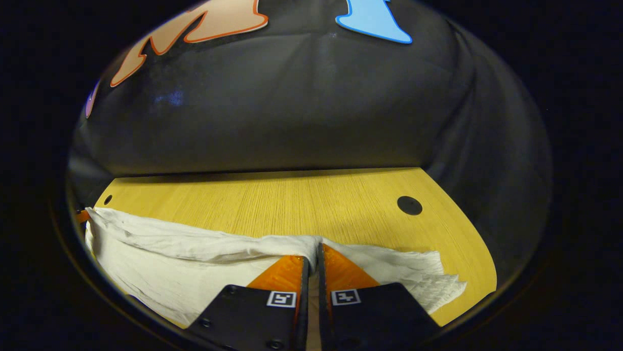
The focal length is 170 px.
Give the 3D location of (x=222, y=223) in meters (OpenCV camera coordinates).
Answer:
(-0.135, 0.082, 0.208)

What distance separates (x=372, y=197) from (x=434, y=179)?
29.0 centimetres

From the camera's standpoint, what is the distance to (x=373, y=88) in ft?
0.733

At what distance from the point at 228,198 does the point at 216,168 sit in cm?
8.5

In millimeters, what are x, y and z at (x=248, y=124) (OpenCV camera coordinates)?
(-103, -95, 240)

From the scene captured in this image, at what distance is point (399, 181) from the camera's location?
0.317 m

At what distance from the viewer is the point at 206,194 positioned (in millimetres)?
258

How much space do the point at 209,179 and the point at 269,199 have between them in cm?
15.4

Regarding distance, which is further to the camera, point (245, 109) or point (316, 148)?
point (316, 148)

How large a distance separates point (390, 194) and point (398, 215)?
0.057m

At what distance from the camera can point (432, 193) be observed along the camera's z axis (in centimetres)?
28.4

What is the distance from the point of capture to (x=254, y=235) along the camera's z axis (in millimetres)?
199

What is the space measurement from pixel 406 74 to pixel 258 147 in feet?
1.047

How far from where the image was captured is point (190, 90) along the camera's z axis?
0.175m

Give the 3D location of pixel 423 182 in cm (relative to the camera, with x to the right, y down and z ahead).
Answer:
(26.7, 1.7, 32.0)

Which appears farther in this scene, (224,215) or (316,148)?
(316,148)

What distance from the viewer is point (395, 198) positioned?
0.269m

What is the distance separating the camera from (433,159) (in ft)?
1.164

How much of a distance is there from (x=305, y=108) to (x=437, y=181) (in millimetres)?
446

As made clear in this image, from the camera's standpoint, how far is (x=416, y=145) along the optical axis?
1.028 ft
